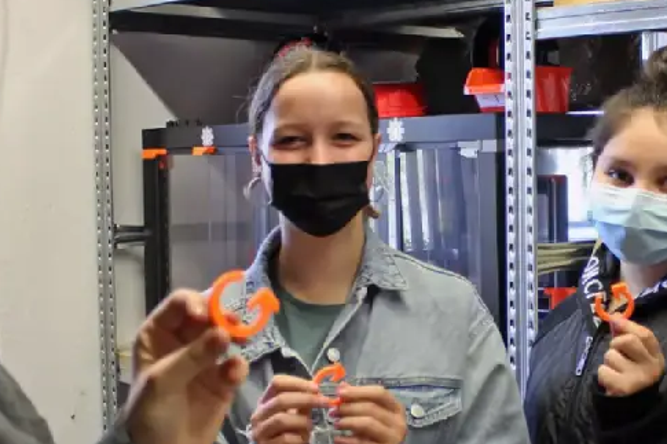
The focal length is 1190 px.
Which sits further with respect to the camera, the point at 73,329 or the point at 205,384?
the point at 73,329

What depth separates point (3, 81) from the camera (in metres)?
3.23

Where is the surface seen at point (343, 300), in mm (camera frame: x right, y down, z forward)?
(15, 109, 1655)

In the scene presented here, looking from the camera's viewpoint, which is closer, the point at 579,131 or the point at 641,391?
the point at 641,391

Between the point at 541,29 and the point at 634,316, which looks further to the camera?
the point at 541,29

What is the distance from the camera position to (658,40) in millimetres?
2749

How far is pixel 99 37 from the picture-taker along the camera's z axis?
3452mm

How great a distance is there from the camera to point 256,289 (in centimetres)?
167

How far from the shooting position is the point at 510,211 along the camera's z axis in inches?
93.7

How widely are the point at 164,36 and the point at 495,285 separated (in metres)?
1.59

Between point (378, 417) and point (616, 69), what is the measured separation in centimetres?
159

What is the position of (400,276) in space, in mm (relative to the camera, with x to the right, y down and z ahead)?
(94, 76, 1640)

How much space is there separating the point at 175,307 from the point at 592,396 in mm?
819

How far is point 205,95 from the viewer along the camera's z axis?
3741 millimetres

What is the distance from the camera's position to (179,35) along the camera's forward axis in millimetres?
3685

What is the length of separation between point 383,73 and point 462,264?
1.24 metres

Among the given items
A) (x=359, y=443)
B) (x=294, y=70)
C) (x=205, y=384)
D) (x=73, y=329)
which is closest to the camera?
(x=205, y=384)

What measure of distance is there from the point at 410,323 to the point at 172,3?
6.34 ft

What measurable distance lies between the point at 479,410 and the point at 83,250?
207cm

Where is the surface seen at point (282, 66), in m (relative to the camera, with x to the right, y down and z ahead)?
(-0.07, -0.22, 1.69)

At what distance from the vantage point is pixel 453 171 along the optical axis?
2.59 metres

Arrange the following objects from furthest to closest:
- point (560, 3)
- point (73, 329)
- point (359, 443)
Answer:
point (73, 329)
point (560, 3)
point (359, 443)

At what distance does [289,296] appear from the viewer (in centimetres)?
167
